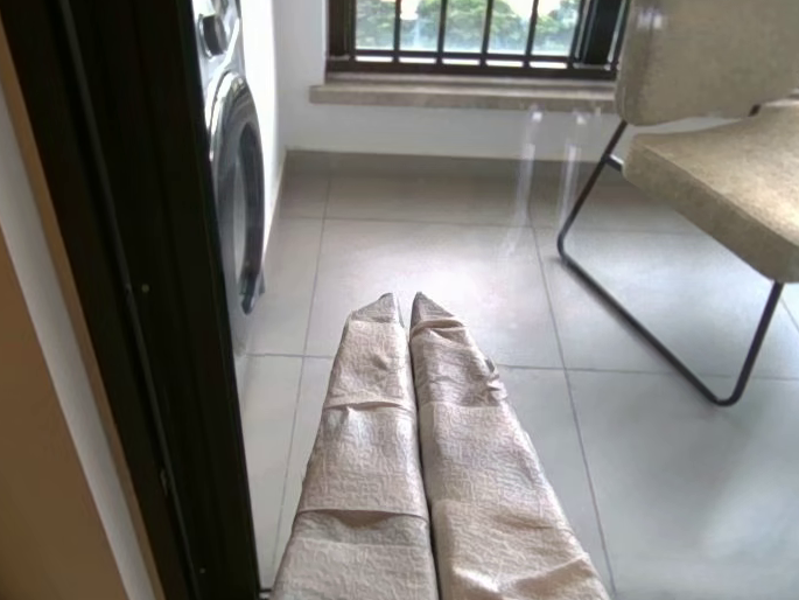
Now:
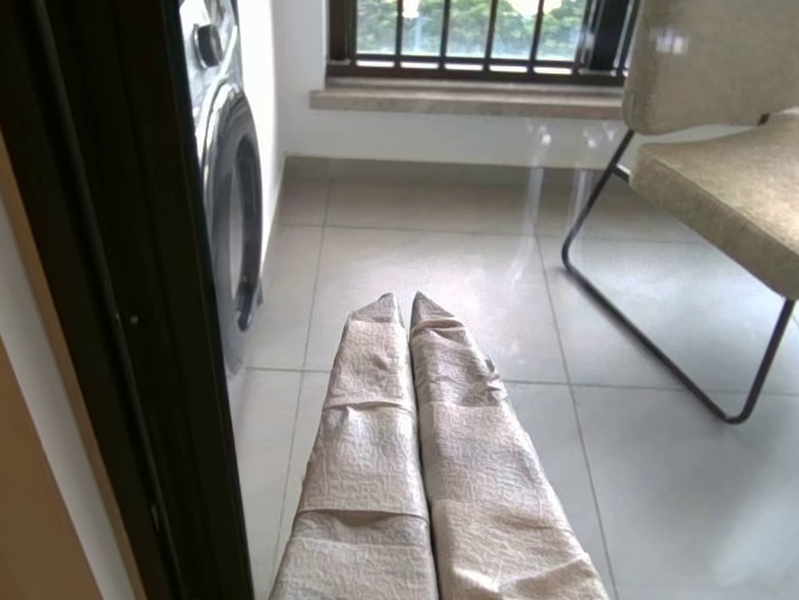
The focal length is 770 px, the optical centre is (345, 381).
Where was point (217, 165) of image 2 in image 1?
[222, 152]
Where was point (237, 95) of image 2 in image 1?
[240, 85]
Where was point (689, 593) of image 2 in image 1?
[680, 567]
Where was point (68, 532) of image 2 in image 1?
[84, 495]
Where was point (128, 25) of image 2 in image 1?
[144, 11]
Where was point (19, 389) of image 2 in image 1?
[42, 352]
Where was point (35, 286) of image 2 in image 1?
[56, 257]
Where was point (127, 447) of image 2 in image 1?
[140, 416]
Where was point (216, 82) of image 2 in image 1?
[220, 71]
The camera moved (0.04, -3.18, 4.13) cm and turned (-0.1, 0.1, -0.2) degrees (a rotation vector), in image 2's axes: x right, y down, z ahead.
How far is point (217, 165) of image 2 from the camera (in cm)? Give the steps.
Match in image 1: (222, 152)
Lens distortion: small
With the camera's turn undone = (222, 152) rotated by (0.1, -0.1, 0.2) degrees = (221, 150)
Disparity in y = 150 - 165 = -15 px
Pixels from centre = 150 - 381 = -231 px
Depth = (focal length · move down - pixels from centre · move ahead) / disparity = (770 · (-3.18) - (-231) · 4.13) / (-15) = (-2448.6 - (-954.03)) / (-15) = -1494.57 / (-15) = 99.6 cm
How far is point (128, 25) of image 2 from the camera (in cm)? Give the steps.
Match in image 1: (144, 11)
Lens distortion: small
With the camera's turn undone = (144, 11) rotated by (0.1, -0.1, 0.2) degrees = (144, 8)
Disparity in y = 8 - 25 = -17 px
Pixels from centre = 8 - 381 = -373 px
Depth = (focal length · move down - pixels from centre · move ahead) / disparity = (770 · (-3.18) - (-373) · 4.13) / (-17) = (-2448.6 - (-1540.49)) / (-17) = -908.11 / (-17) = 53.4 cm
